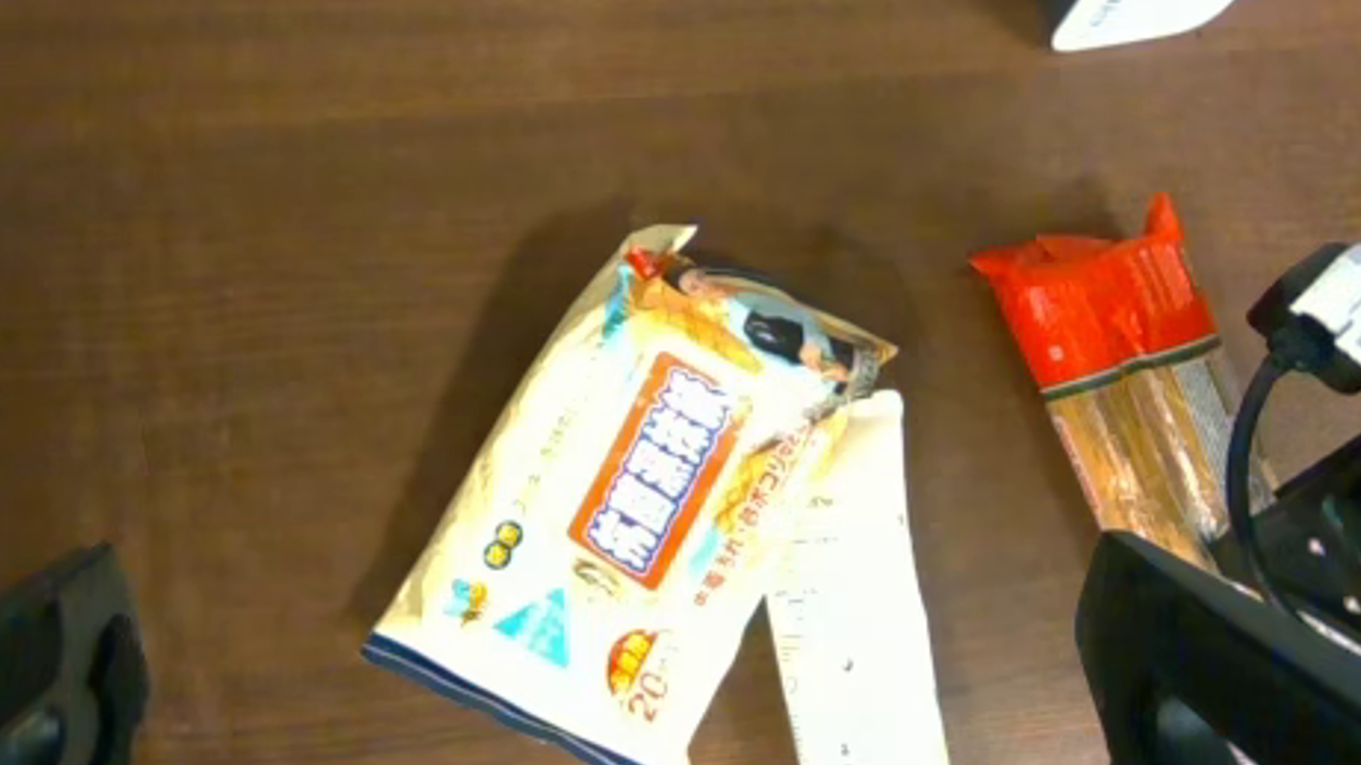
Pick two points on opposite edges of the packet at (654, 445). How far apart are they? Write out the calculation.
Physical size: about 19.5 cm
Edges: (518, 728), (737, 273)
Size in the image = sqrt((737 - 518)^2 + (728 - 273)^2) = 505 px
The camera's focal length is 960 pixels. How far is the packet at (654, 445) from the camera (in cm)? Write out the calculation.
Distance from the camera = focal length * physical size / size in the image = 960 * 19.5 / 505 = 37.1 cm
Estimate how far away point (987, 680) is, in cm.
39.6
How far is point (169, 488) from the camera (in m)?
0.402
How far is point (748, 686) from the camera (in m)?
0.392
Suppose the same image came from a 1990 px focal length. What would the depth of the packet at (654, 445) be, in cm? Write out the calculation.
Distance from the camera = focal length * physical size / size in the image = 1990 * 19.5 / 505 = 76.8 cm
